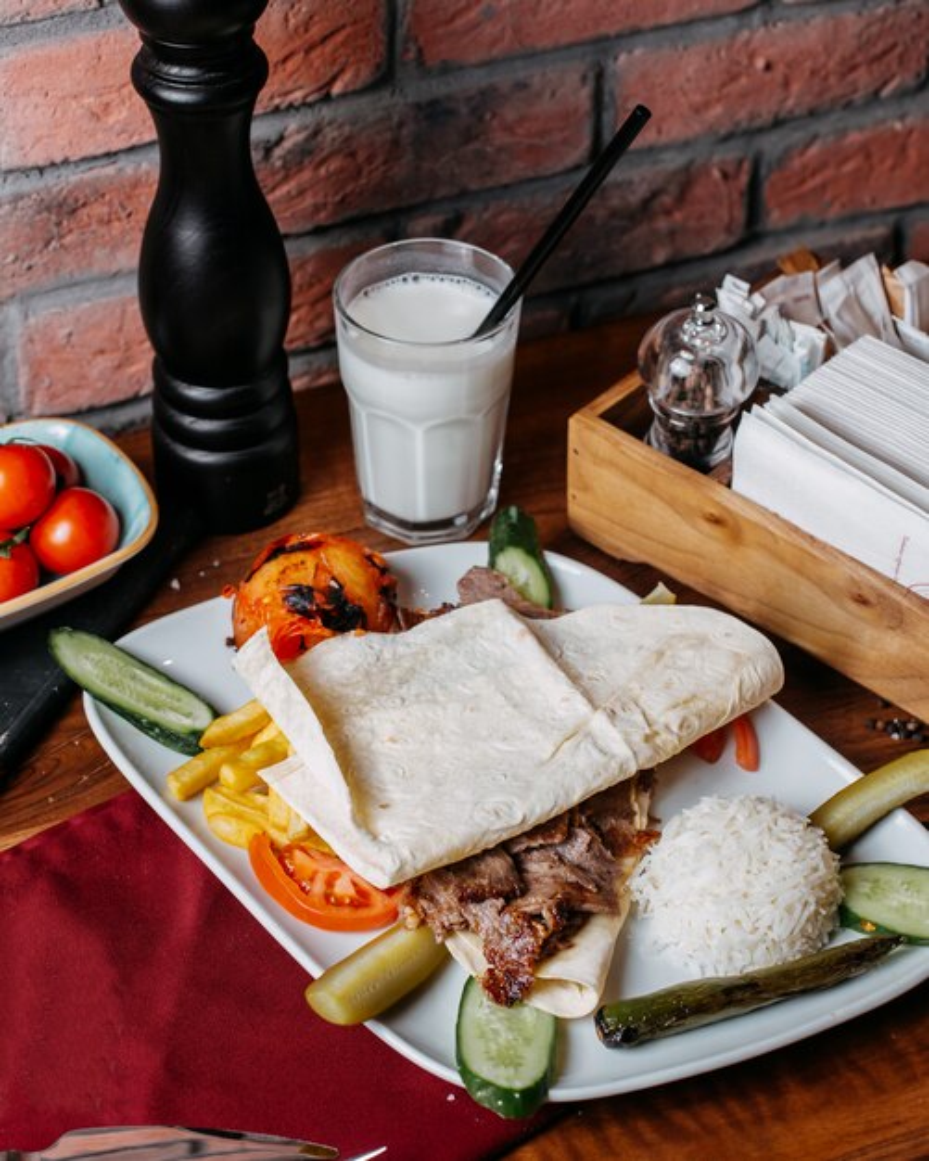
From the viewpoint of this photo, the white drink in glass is 41 inches away.
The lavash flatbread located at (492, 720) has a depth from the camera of 36 inches.
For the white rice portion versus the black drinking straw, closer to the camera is the white rice portion.
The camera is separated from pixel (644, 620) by 39 inches.
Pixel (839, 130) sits 50 inches from the camera.
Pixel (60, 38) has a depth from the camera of 41 inches.
